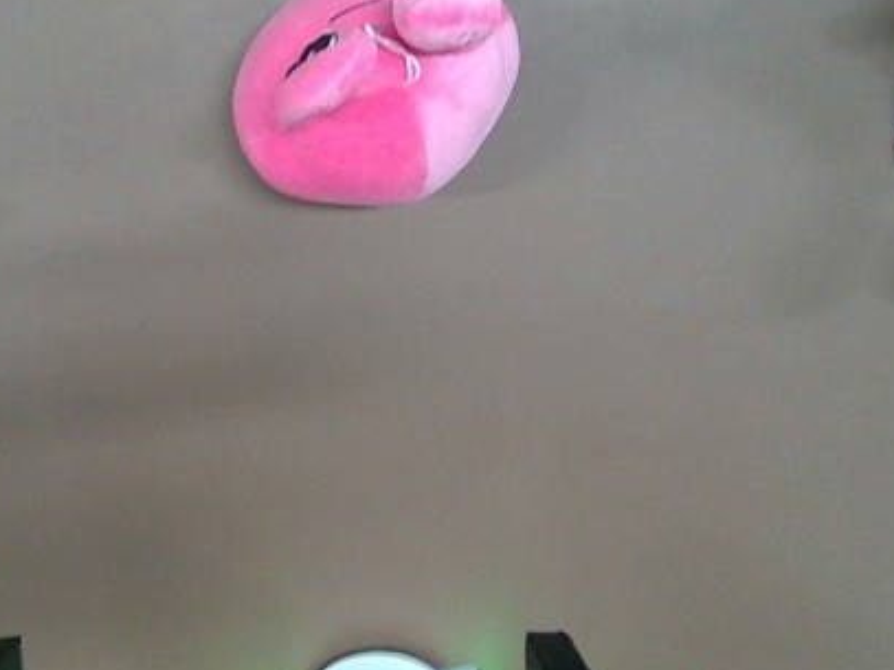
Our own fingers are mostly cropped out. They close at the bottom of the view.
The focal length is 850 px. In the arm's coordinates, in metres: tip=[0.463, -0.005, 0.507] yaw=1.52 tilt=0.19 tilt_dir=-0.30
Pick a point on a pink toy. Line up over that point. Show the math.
Pink toy: at (374, 86)
Where the gripper would land: (343, 217)
Offset right in the image ~ 0.021 m
Offset up in the image ~ 0.098 m
Image right, in the arm's axes = (cos(yaw), sin(yaw)) = (cos(1.52), sin(1.52)) = (0.051, 0.999)
Image up, in the arm's axes = (-sin(yaw), cos(yaw)) = (-0.999, 0.051)
Move = offset right * image right + offset up * image up = 0.021 * (0.051, 0.999) + 0.098 * (-0.999, 0.051) = (-0.097, 0.026) m
Target = tip + move = (0.463, -0.005) + (-0.097, 0.026) = (0.366, 0.021) m
Distance to move = sqrt((-0.097)**2 + 0.026**2) = 0.100 m
Already lined up (within 0.02 m)? 0.100 >= 0.02, so no
